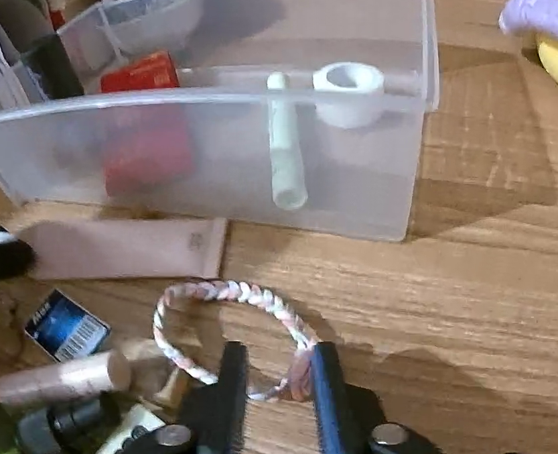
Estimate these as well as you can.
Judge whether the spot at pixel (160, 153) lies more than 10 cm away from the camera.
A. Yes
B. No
A.

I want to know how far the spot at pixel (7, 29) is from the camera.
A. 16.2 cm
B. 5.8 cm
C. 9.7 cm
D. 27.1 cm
D.

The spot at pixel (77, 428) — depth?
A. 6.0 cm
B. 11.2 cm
B.

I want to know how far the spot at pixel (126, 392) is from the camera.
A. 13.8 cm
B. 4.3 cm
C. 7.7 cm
A.

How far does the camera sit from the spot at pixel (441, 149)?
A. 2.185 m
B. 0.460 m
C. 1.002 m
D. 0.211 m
D.

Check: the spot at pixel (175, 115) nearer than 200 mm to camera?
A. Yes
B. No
A.

